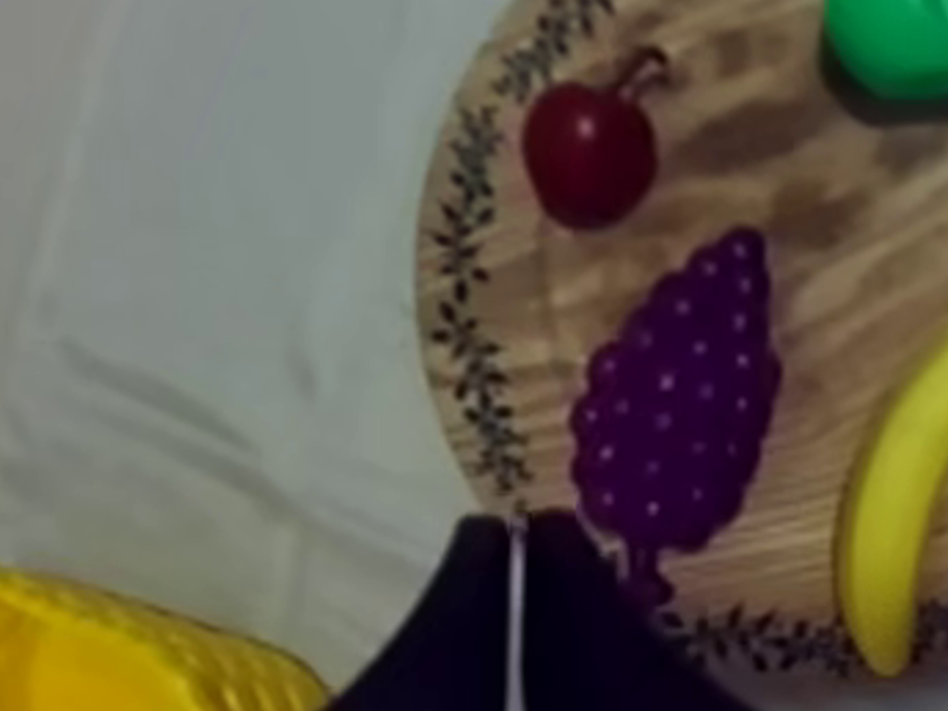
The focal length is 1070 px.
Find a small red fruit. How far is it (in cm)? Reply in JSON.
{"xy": [588, 136], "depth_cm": 38.5}
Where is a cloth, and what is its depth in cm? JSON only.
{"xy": [227, 478], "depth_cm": 49.3}
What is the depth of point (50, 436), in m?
0.541
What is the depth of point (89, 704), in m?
0.518
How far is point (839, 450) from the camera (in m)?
0.385
